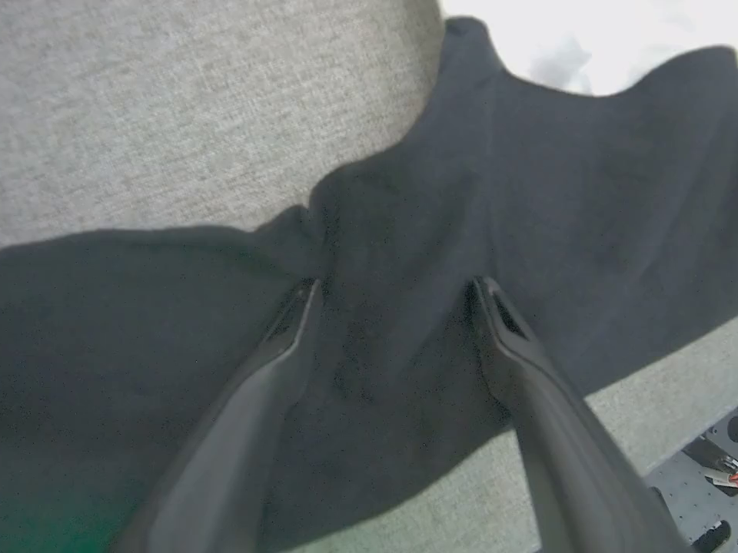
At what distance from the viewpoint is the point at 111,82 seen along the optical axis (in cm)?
9.3

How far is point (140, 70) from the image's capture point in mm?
94

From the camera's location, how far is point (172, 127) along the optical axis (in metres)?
0.096

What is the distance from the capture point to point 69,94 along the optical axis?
0.301 feet

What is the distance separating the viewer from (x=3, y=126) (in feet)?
0.294

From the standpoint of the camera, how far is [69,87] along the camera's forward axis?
0.300 feet

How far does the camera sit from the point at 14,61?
3.44 inches

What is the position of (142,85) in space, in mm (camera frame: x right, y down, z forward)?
(-57, -48, 94)

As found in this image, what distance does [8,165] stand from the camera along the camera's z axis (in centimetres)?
9.1

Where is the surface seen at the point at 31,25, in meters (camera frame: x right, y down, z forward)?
(-0.081, -0.060, 0.087)

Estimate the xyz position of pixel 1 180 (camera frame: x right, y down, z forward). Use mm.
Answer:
(-90, -24, 91)

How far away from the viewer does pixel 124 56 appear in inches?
3.64

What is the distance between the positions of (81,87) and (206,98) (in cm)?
3.0
